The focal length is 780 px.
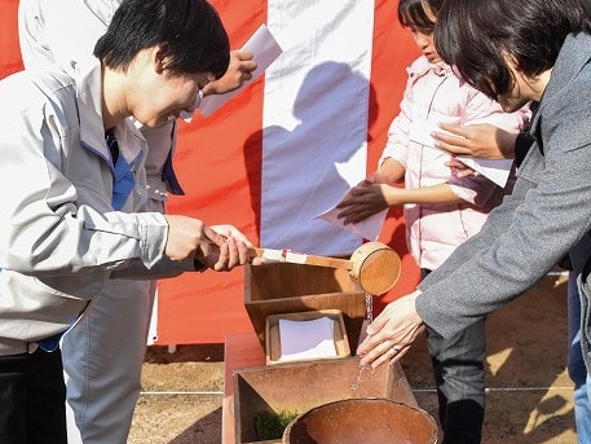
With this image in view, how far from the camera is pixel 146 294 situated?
8.30ft

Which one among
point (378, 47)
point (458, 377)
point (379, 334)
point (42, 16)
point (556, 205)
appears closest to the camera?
point (556, 205)

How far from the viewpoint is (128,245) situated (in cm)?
156

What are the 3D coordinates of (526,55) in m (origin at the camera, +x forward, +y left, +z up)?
(1.40, -0.42, 0.30)

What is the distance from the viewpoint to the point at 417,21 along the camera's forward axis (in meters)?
2.49

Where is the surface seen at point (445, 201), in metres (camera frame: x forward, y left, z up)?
(2.63, -0.51, 0.07)

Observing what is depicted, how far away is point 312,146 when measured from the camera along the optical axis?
3350 millimetres

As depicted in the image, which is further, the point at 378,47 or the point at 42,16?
the point at 378,47

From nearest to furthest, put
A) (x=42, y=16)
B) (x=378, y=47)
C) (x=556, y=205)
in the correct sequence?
(x=556, y=205) → (x=42, y=16) → (x=378, y=47)

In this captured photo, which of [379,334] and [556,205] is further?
[379,334]

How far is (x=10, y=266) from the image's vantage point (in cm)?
148

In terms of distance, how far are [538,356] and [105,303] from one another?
2.41 metres

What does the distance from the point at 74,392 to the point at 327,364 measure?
0.95 meters

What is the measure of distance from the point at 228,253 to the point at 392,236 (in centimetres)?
181

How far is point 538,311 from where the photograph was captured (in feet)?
14.6

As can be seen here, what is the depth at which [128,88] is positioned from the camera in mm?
1688

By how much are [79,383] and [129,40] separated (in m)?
1.23

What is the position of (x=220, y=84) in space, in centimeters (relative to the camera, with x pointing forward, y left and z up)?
(257, 24, 45)

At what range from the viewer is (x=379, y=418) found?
162 centimetres

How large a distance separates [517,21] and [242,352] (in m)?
1.40

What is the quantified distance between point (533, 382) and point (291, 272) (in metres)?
1.69

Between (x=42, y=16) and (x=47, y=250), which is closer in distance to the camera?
(x=47, y=250)

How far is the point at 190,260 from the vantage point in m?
1.98
